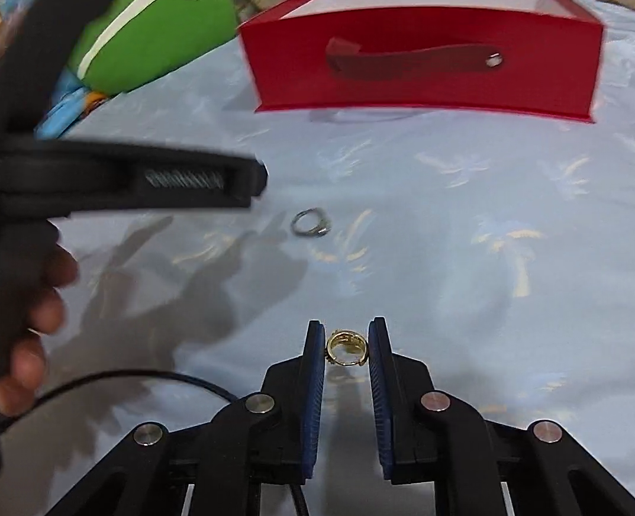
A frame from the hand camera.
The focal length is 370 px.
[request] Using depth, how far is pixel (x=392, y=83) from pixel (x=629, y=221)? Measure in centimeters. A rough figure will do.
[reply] 22 centimetres.
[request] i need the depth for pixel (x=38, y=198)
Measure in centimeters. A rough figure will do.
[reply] 8 centimetres.
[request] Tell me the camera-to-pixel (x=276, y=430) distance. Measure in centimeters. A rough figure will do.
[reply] 8 centimetres.
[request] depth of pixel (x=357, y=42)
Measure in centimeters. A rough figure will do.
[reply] 27 centimetres.
